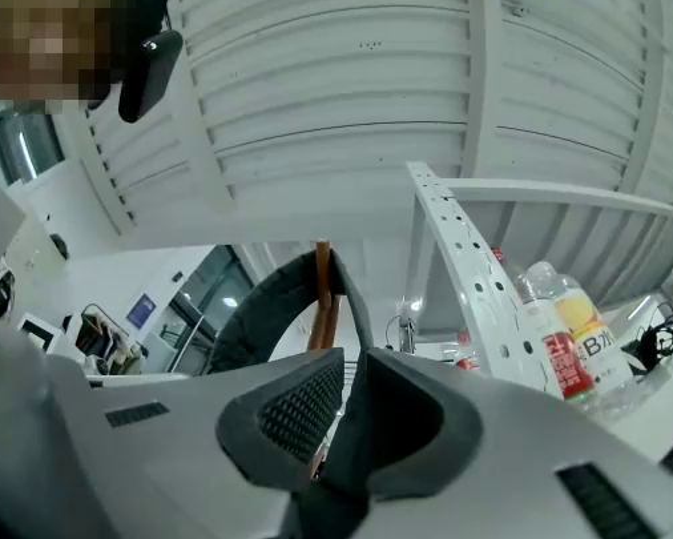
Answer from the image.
What is the direct line distance between the point at (x=424, y=338) and the point at (x=184, y=145) (meters)? No need to be exact. -> 2.0 m
In this picture, how far from the camera is the point at (x=184, y=145) (meters)? No need to be exact. -> 1.2 m
What's the camera depth reading for the point at (x=241, y=172) (meters)? No need to be exact. -> 1.4 m
Ranking the point at (x=220, y=151) and the point at (x=424, y=338) by distance from the camera, which comes out farther? -> The point at (x=220, y=151)
Give me the depth of the point at (x=319, y=161). [meters] No need to be exact. -> 1.2 m
Report the depth value at the point at (x=234, y=161). [meters] No need to be exact. -> 1.3 m
Please estimate how far the point at (x=319, y=161) lies from the point at (x=241, y=172). [meters] No need to be exact. -> 0.6 m
What's the camera depth reading for the point at (x=367, y=100) (meters)? No need to be exact. -> 0.9 m
